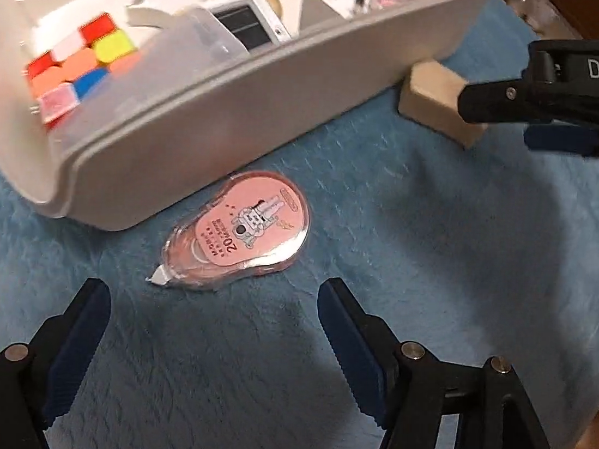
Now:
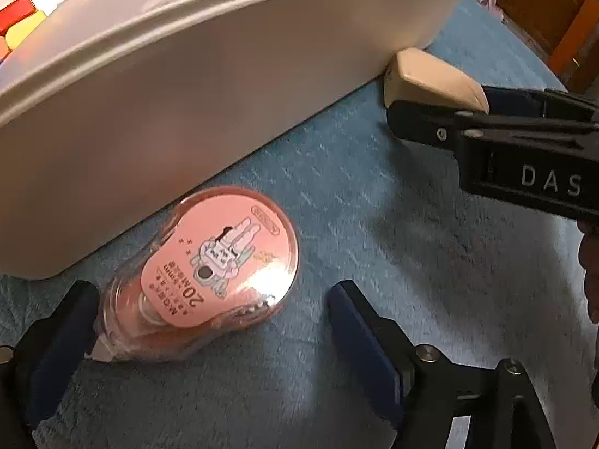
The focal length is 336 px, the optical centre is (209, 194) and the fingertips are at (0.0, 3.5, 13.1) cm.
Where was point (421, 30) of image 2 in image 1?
[439, 45]
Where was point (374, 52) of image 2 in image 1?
[392, 67]
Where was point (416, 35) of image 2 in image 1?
[435, 50]
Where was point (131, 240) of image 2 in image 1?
[189, 204]
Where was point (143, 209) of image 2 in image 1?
[200, 182]
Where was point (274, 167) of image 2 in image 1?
[299, 157]
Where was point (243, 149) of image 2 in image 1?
[277, 142]
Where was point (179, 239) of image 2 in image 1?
[226, 204]
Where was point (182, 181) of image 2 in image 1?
[230, 164]
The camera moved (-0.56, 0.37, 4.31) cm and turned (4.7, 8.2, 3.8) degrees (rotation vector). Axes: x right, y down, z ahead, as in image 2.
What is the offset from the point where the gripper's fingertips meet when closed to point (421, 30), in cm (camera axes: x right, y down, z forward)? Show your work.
Match in image 1: (439, 45)
Lens distortion: large, but it has little effect on this depth
With the camera's turn undone = (439, 45) rotated by (-4.7, -8.2, -3.8) degrees = (360, 75)
Shift in x = 360 − 421 = -61 px
Pixels from centre = 360 − 209 = 151 px
Depth = (focal length × move right − pixels from centre × move ahead) / shift = (336 × (-0.56) − 151 × 4.31) / (-61) = (-188.16 − 650.81) / (-61) = -838.97 / (-61) = 13.8 cm
Right of the camera ≈ 11.4 cm
Down from the camera ≈ -8.9 cm
From the fingertips = (right, down, depth) − fingertips = (11.4, -8.9, 13.8) − (0.0, 3.5, 13.1) = (11.4, -12.4, 0.7) cm
If I closed now, would that point be between the fingertips? no
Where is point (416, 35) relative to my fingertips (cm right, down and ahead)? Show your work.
Match in image 1: (435, 50)
Lens distortion: large, but it has little effect on this depth
With the camera's turn undone = (435, 50) rotated by (-4.7, -8.2, -3.8) degrees = (358, 80)
Shift in x = 358 − 416 = -58 px
Pixels from centre = 358 − 209 = 149 px
Depth = (focal length × move right − pixels from centre × move ahead) / shift = (336 × (-0.56) − 149 × 4.31) / (-58) = (-188.16 − 642.19) / (-58) = -830.35 / (-58) = 14.3 cm
Right of the camera ≈ 11.4 cm
Down from the camera ≈ -8.7 cm
From the fingertips = (right, down, depth) − fingertips = (11.4, -8.7, 14.3) − (0.0, 3.5, 13.1) = (11.4, -12.2, 1.2) cm
If I closed now, would that point be between the fingertips? no
